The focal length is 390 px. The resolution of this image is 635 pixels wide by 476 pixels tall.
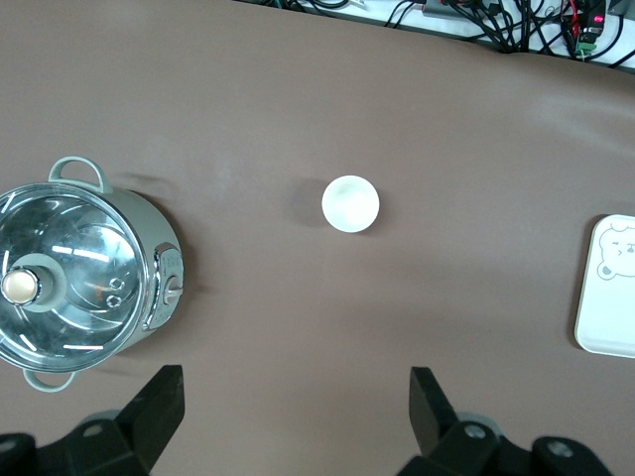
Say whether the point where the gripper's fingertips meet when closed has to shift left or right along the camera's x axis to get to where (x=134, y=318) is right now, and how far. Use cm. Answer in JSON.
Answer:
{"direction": "left", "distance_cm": 22.6}

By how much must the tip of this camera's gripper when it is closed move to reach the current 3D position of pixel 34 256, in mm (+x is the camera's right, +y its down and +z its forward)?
(-321, -46, 276)

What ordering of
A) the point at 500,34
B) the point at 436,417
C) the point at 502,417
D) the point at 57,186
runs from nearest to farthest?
the point at 436,417 < the point at 57,186 < the point at 500,34 < the point at 502,417

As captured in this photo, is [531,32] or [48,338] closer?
[48,338]

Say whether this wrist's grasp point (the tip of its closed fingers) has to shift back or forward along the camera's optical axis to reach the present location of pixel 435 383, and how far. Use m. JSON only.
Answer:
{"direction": "back", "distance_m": 0.031}

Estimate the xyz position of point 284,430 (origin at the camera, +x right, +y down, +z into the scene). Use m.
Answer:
(-0.059, 0.308, 0.624)

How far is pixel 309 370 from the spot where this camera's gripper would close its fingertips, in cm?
47.7

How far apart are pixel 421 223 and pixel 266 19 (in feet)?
1.302

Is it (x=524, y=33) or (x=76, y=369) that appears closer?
(x=76, y=369)

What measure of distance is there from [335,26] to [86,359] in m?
0.593

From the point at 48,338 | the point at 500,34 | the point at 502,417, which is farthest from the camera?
the point at 502,417

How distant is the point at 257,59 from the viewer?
592 millimetres

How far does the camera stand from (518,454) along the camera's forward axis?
102 millimetres

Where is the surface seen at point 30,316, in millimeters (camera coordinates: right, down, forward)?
(-395, 101, 518)

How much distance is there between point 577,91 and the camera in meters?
0.591

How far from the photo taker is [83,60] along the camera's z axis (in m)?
0.593

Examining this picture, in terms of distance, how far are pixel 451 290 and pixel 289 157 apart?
332 mm

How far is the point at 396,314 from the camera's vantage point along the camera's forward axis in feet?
2.012

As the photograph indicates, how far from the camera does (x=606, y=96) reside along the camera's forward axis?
0.591 metres

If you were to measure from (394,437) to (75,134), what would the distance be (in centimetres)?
70.4

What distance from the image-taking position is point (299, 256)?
609 mm

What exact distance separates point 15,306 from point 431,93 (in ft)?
2.172

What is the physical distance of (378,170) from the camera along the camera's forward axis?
60.1 cm

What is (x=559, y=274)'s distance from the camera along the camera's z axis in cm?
60.8

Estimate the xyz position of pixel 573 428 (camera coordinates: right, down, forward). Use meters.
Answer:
(0.413, 0.305, 0.622)

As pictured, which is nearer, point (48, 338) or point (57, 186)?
point (57, 186)

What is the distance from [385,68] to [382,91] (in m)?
0.035
